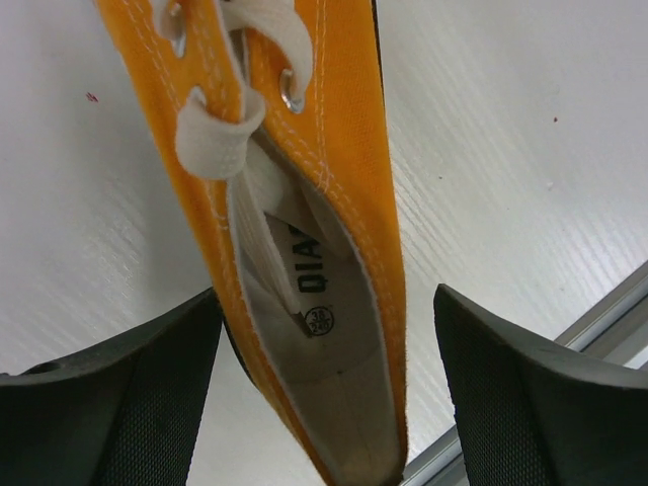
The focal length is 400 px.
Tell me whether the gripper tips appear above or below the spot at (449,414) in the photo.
above
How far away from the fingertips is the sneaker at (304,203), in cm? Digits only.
5.8
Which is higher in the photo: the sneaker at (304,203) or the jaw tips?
the sneaker at (304,203)
